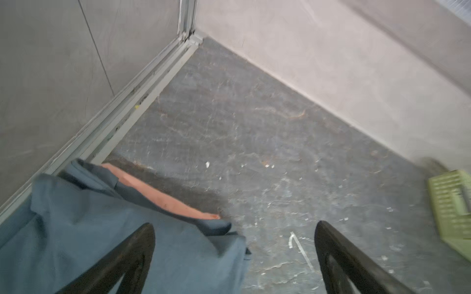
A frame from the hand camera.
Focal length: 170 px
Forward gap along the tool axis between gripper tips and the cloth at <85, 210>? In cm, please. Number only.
5.5

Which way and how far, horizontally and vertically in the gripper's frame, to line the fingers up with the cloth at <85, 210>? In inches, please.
left by 5.7; down by 1.6

